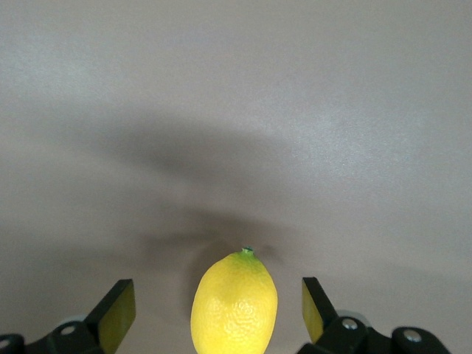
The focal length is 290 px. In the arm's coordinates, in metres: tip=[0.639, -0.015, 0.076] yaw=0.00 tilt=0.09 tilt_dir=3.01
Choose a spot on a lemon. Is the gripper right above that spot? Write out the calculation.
Lemon: at (234, 302)
Spot straight below the gripper: (225, 261)
Offset right in the picture ≈ 0.008 m
Offset up in the picture ≈ -0.017 m
Picture right, in the arm's axes = (cos(yaw), sin(yaw)) = (cos(0.00), sin(0.00)) = (1.000, 0.000)
Picture up, in the arm's axes = (-sin(yaw), cos(yaw)) = (0.000, 1.000)
Move = offset right × picture right + offset up × picture up = 0.008 × (1.000, 0.000) + (-0.017) × (0.000, 1.000) = (0.008, -0.017) m
New position = tip + move = (0.639, -0.015) + (0.008, -0.017) = (0.647, -0.032) m
Length of the move = √(0.008² + (-0.017)²) = 0.019 m
Lined up (within 0.02 m)? 0.019 < 0.02, so yes
